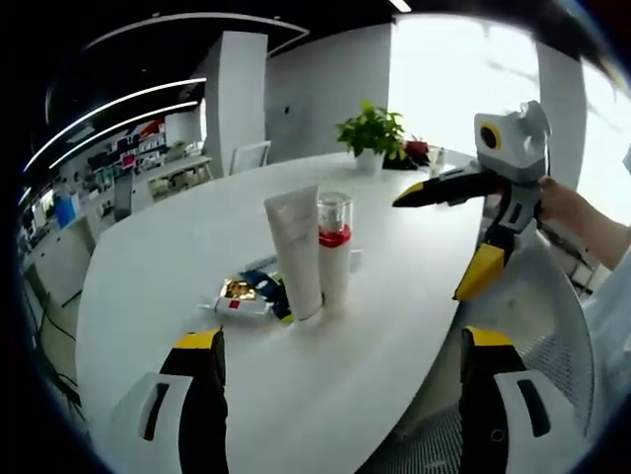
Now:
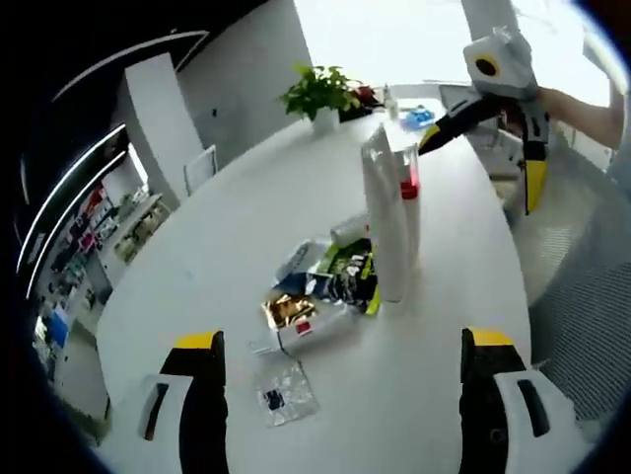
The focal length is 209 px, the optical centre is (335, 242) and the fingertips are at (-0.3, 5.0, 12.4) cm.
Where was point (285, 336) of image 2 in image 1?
[221, 303]
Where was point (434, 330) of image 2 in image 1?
[321, 358]
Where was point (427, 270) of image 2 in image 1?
[350, 314]
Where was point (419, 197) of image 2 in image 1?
[344, 248]
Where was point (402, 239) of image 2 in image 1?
[309, 277]
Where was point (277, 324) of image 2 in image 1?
[226, 296]
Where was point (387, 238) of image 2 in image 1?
[290, 271]
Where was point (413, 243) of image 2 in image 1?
[329, 285]
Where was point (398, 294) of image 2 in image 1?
[301, 316]
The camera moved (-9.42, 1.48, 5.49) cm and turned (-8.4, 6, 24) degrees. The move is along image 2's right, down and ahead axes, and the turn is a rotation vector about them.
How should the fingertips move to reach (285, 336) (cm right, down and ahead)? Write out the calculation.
In image 1: (221, 303)
Lens distortion: too large to triangulate
Estimated depth ≈ 20.2 cm
Right of the camera ≈ -5.3 cm
Down from the camera ≈ 9.9 cm
From the fingertips = (right, down, depth) − fingertips = (-5.3, 9.9, 20.2) − (-0.3, 5.0, 12.4) = (-5.0, 4.9, 7.8) cm
Between the fingers? no
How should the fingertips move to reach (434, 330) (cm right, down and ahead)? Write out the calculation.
In image 1: (321, 358)
Lens distortion: too large to triangulate
Estimated depth ≈ 19.0 cm
Right of the camera ≈ 10.5 cm
Down from the camera ≈ 9.3 cm
From the fingertips = (right, down, depth) − fingertips = (10.5, 9.3, 19.0) − (-0.3, 5.0, 12.4) = (10.8, 4.3, 6.6) cm
Between the fingers? no
